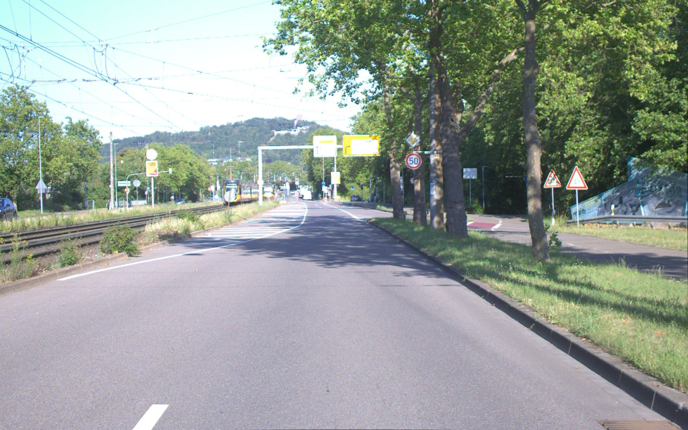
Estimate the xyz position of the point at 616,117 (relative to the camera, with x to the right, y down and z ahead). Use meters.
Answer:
(15.26, -5.13, 68.25)

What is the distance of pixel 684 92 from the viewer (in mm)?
60478

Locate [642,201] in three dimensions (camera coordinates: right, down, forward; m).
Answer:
(15.99, -0.48, 65.34)

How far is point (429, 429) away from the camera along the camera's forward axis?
26.7 feet

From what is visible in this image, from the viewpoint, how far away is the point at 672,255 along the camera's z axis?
30.0 metres

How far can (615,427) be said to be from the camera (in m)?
8.22

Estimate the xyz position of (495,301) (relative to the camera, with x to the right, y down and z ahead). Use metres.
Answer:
(2.23, 1.32, 17.84)

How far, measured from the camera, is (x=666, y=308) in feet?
48.4

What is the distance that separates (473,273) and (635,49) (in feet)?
59.8

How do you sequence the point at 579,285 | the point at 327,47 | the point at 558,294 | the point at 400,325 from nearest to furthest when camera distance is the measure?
the point at 400,325
the point at 558,294
the point at 579,285
the point at 327,47

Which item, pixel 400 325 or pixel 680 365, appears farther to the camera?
pixel 400 325

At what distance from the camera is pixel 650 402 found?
908 centimetres

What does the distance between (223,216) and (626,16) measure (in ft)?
80.4

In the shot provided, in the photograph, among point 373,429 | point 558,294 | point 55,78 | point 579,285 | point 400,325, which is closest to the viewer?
point 373,429

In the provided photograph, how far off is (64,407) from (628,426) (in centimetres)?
395

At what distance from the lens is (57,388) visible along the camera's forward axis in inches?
381

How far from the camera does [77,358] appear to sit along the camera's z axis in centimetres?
1138

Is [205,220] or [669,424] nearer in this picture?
[669,424]

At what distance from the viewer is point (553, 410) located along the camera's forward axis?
346 inches

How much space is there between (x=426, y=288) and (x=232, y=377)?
10.0m

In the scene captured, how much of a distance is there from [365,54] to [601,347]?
135 ft

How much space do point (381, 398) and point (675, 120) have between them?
5327cm
